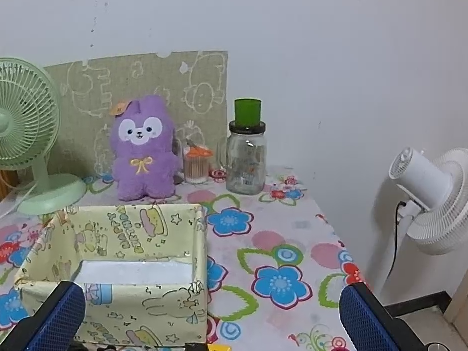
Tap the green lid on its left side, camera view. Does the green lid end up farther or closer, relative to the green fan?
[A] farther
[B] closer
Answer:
A
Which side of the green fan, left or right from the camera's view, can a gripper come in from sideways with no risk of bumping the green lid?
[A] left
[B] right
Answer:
A
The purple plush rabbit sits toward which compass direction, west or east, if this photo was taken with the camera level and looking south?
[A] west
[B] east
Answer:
B
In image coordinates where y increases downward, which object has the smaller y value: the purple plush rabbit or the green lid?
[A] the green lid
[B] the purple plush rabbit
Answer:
A
